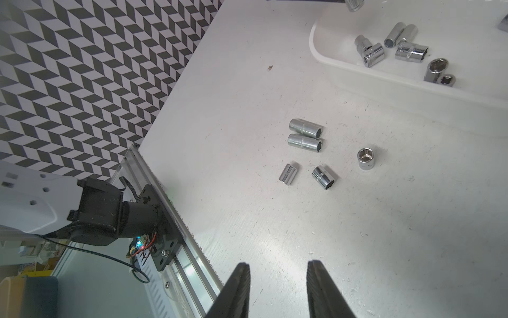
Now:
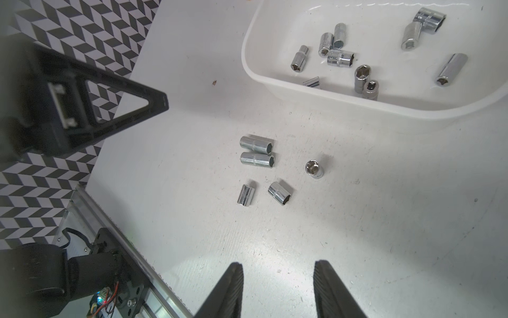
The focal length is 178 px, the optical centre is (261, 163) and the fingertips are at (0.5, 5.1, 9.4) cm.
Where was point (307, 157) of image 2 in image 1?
[357, 147]
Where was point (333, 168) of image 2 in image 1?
[385, 162]
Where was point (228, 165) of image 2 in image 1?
[273, 145]
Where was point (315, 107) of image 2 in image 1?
[375, 97]
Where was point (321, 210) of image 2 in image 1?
[366, 201]
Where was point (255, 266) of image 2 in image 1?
[287, 244]
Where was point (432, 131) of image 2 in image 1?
out of view
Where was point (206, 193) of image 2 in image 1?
[247, 167]
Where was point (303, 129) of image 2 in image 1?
[357, 120]
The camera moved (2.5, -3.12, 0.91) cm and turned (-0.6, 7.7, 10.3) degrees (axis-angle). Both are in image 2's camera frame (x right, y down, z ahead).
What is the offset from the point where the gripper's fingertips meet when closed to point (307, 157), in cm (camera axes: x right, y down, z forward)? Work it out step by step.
In image 1: (357, 147)
Lens distortion: small
Corrected for the turn = (357, 147) rotated by (0.6, -7.7, -10.3) degrees = (324, 132)
Disparity in y = 132 - 157 = -25 px
Pixels from centre = 132 - 163 = -31 px
Depth = (focal length × move down - pixels from centre × move ahead) / disparity = (178 × (-3.12) - (-31) × 0.91) / (-25) = (-555.36 - (-28.21)) / (-25) = -527.15 / (-25) = 21.1 cm
Right of the camera = (x - centre x) × depth / focal length = (307 - 261) × 21.1 / 178 = 5.5 cm
Down from the camera = (y - centre y) × depth / focal length = (157 - 163) × 21.1 / 178 = -0.7 cm
Offset = (right, down, depth) - fingertips = (5.5, -0.7, 21.1) - (0.5, 5.1, 9.4) = (5.0, -5.8, 11.7) cm
If I closed now, would that point be between the fingertips? no
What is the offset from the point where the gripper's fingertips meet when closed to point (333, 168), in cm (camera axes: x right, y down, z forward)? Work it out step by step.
In image 1: (385, 162)
Lens distortion: small
Corrected for the turn = (385, 162) rotated by (0.6, -7.7, -10.3) degrees = (350, 142)
Disparity in y = 142 - 168 = -26 px
Pixels from centre = 142 - 163 = -21 px
Depth = (focal length × move down - pixels from centre × move ahead) / disparity = (178 × (-3.12) - (-21) × 0.91) / (-26) = (-555.36 - (-19.11)) / (-26) = -536.25 / (-26) = 20.6 cm
Right of the camera = (x - centre x) × depth / focal length = (333 - 261) × 20.6 / 178 = 8.3 cm
Down from the camera = (y - centre y) × depth / focal length = (168 - 163) × 20.6 / 178 = 0.6 cm
Offset = (right, down, depth) - fingertips = (8.3, 0.6, 20.6) - (0.5, 5.1, 9.4) = (7.8, -4.5, 11.2) cm
If I closed now, would that point be between the fingertips? no
